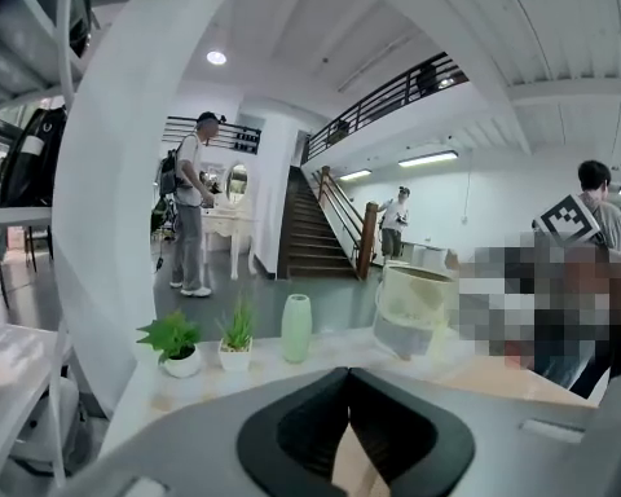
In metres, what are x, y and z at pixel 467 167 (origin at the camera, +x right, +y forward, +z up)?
(2.517, 2.524, 1.450)

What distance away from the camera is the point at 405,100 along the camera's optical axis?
8.547ft

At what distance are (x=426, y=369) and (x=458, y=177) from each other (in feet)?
11.695

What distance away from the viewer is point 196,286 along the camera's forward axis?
5.896 ft

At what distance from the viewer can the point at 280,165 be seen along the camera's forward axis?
2.543 metres

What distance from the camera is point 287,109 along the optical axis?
5084mm

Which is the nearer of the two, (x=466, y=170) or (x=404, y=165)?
(x=466, y=170)

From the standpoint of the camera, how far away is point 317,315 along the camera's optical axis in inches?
69.48

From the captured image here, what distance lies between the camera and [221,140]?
16.036 feet

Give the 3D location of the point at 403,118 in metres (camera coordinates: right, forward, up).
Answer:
(1.308, 2.522, 2.036)

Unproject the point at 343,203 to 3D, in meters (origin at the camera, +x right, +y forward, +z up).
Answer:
(0.657, 3.952, 0.926)

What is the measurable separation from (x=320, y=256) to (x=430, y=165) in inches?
106.62

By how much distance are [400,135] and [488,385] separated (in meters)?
3.445

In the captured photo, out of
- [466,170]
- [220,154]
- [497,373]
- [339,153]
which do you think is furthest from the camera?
[220,154]

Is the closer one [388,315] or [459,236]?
[388,315]

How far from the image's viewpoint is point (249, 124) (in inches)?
194.75

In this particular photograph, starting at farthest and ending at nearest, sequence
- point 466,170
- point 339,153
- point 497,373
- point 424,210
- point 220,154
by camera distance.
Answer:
point 220,154 → point 339,153 → point 424,210 → point 466,170 → point 497,373

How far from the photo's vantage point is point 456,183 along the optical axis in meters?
2.698

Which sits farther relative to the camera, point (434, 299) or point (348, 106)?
point (348, 106)

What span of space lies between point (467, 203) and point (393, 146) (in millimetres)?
1682

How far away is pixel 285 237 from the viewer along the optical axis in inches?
102.46

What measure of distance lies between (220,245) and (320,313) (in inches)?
96.76

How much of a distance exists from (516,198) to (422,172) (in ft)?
5.892
